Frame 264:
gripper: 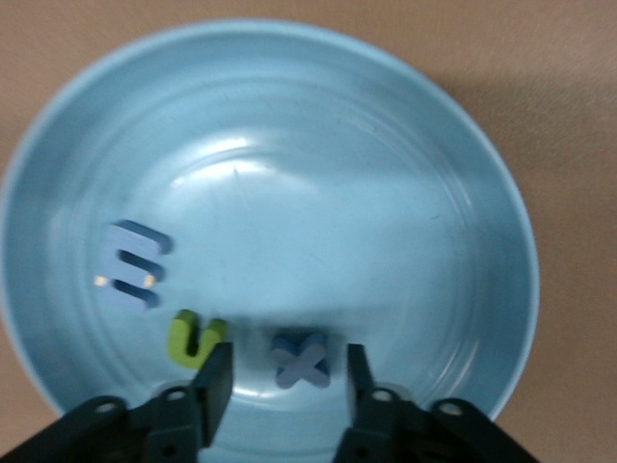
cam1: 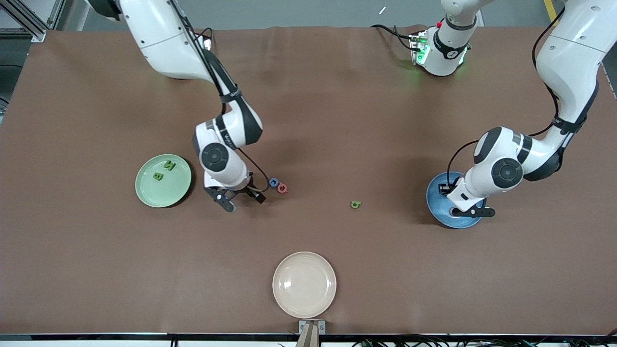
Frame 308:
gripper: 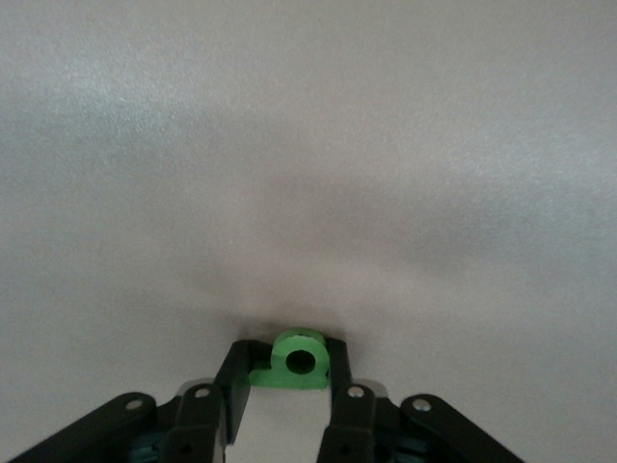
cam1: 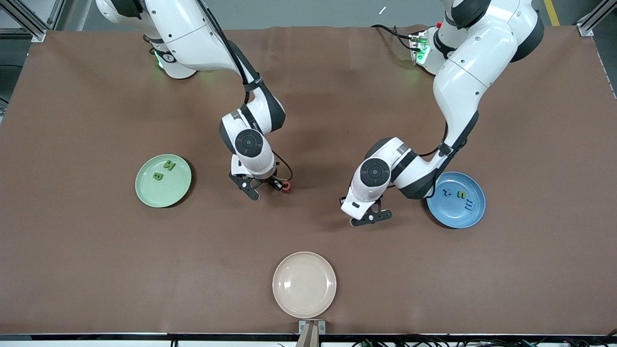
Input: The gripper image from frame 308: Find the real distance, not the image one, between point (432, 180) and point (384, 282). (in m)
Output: About 0.043 m.
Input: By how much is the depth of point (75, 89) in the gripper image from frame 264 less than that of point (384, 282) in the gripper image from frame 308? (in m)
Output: 0.031 m.
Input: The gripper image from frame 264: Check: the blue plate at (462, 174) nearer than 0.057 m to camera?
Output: No.
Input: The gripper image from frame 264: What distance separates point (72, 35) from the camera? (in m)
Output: About 0.137 m.
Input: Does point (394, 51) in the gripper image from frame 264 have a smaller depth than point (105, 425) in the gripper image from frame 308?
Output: No.
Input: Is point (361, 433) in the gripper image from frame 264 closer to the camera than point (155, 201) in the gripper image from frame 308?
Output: Yes.
